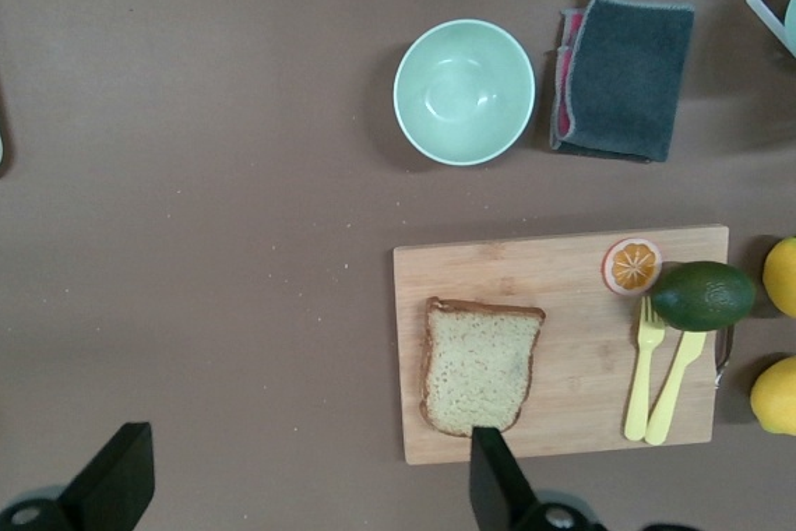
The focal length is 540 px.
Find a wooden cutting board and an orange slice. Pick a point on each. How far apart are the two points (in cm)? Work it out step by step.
Wooden cutting board: at (583, 359), depth ≈ 55.6 cm
Orange slice: at (633, 262), depth ≈ 52.8 cm
Gap in the image plane ≈ 10.9 cm
Depth gap = 55.6 − 52.8 = 2.8 cm
Total distance = √(gap in the image plane² + depth gap²) = √(10.9² + 2.8²) = 11.3 cm
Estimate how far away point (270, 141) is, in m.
0.518
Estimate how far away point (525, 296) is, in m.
0.541
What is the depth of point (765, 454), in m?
0.592
